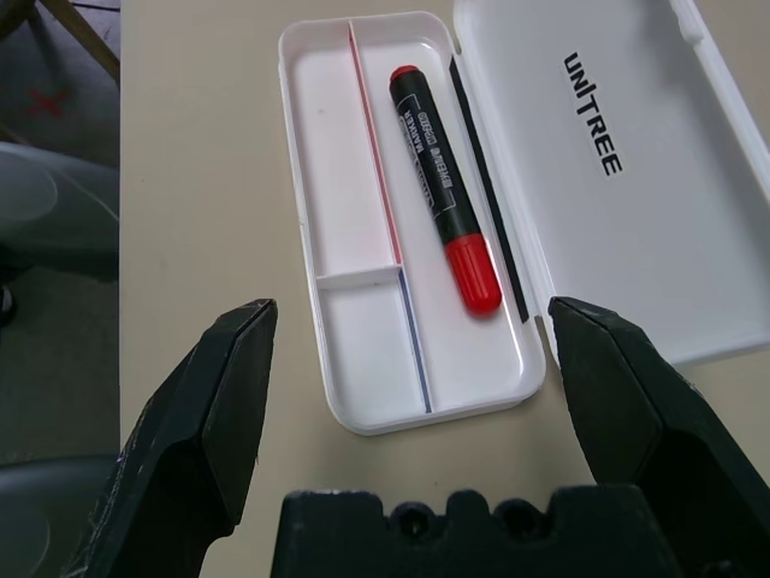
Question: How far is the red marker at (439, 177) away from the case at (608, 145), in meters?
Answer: 0.07m

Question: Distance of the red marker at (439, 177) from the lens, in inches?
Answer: 8in

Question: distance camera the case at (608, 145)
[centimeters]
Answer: 17cm

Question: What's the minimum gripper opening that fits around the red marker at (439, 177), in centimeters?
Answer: 2cm

